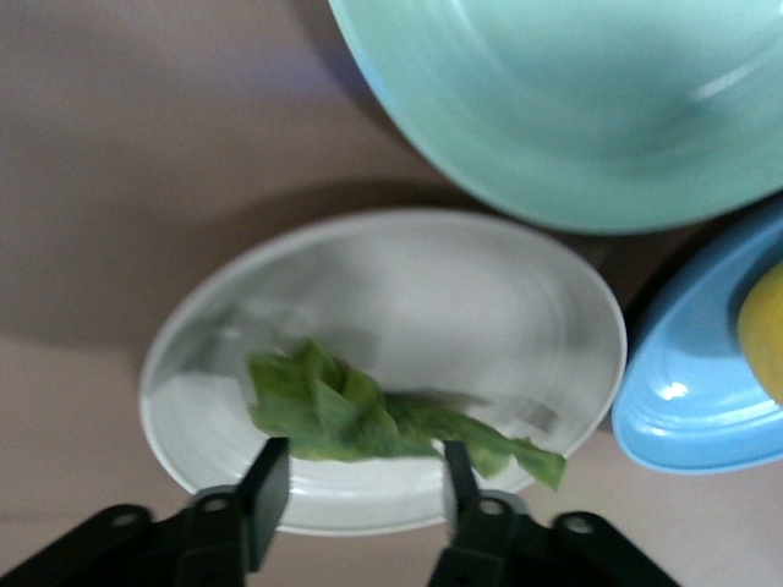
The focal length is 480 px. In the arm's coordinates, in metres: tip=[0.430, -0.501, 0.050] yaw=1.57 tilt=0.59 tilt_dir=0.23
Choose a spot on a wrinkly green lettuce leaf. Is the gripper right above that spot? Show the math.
Wrinkly green lettuce leaf: at (316, 400)
Going straight down, the gripper lands at: (360, 436)
Offset right in the picture ~ -0.014 m
Offset up in the picture ~ 0.020 m
Picture right, in the arm's axes = (cos(yaw), sin(yaw)) = (cos(1.57), sin(1.57)) = (0.001, 1.000)
Picture up, in the arm's axes = (-sin(yaw), cos(yaw)) = (-1.000, 0.001)
Move = offset right * picture right + offset up * picture up = -0.014 * (0.001, 1.000) + 0.020 * (-1.000, 0.001) = (-0.020, -0.014) m
Goal = tip + move = (0.430, -0.501) + (-0.020, -0.014) = (0.410, -0.515) m
Length of the move = sqrt((-0.020)**2 + (-0.014)**2) = 0.024 m
Lined up (within 0.02 m)? 0.024 >= 0.02, so no
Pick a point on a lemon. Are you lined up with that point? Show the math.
Lemon: at (760, 323)
Going straight down, the gripper lands at: (360, 436)
Offset right in the picture ~ 0.173 m
Offset up in the picture ~ 0.016 m
Picture right, in the arm's axes = (cos(yaw), sin(yaw)) = (cos(1.57), sin(1.57)) = (0.001, 1.000)
Picture up, in the arm's axes = (-sin(yaw), cos(yaw)) = (-1.000, 0.001)
Move = offset right * picture right + offset up * picture up = 0.173 * (0.001, 1.000) + 0.016 * (-1.000, 0.001) = (-0.016, 0.173) m
Goal = tip + move = (0.430, -0.501) + (-0.016, 0.173) = (0.414, -0.328) m
Length of the move = sqrt((-0.016)**2 + 0.173**2) = 0.174 m
Lined up (within 0.02 m)? 0.174 >= 0.02, so no
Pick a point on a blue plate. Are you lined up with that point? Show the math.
Blue plate: at (691, 412)
Going straight down, the gripper lands at: (360, 436)
Offset right in the picture ~ 0.187 m
Offset up in the picture ~ -0.068 m (measured in the arm's xy plane; from this camera angle, the point appears above the landing spot)
Picture right, in the arm's axes = (cos(yaw), sin(yaw)) = (cos(1.57), sin(1.57)) = (0.001, 1.000)
Picture up, in the arm's axes = (-sin(yaw), cos(yaw)) = (-1.000, 0.001)
Move = offset right * picture right + offset up * picture up = 0.187 * (0.001, 1.000) + (-0.068) * (-1.000, 0.001) = (0.068, 0.187) m
Goal = tip + move = (0.430, -0.501) + (0.068, 0.187) = (0.498, -0.314) m
Length of the move = sqrt(0.068**2 + 0.187**2) = 0.199 m
Lined up (within 0.02 m)? 0.199 >= 0.02, so no
